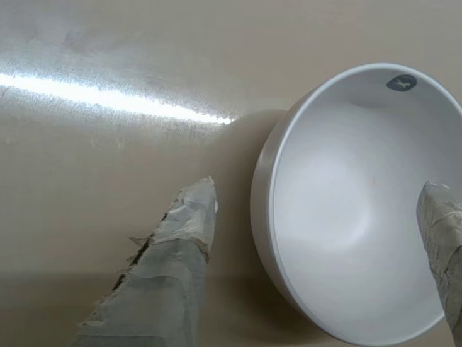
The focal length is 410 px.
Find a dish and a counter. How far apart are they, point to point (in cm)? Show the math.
Dish: pixel (347, 207), depth ≈ 21.8 cm
Counter: pixel (38, 176), depth ≈ 16.2 cm
Gap in the image plane ≈ 13.2 cm
Depth gap = 21.8 - 16.2 = 5.6 cm
Total distance = sqrt(gap in the image plane^2 + depth gap^2) = sqrt(13.2^2 + 5.6^2) = 14.3 cm
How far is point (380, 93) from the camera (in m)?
0.181
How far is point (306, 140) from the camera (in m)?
0.198
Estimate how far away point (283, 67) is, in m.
0.212
